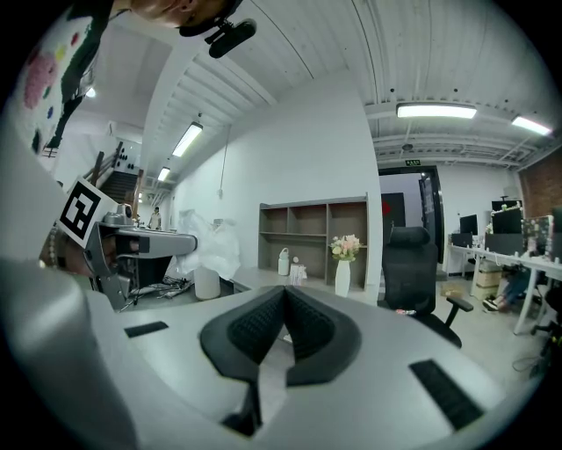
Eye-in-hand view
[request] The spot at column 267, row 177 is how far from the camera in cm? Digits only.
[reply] 134.5
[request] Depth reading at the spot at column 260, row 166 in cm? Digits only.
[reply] 142.5
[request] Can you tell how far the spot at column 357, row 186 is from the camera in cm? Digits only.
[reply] 85.3
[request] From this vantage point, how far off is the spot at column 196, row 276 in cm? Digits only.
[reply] 117.4
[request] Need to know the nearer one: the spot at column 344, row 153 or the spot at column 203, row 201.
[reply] spot at column 344, row 153
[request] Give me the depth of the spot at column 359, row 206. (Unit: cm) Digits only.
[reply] 83.9
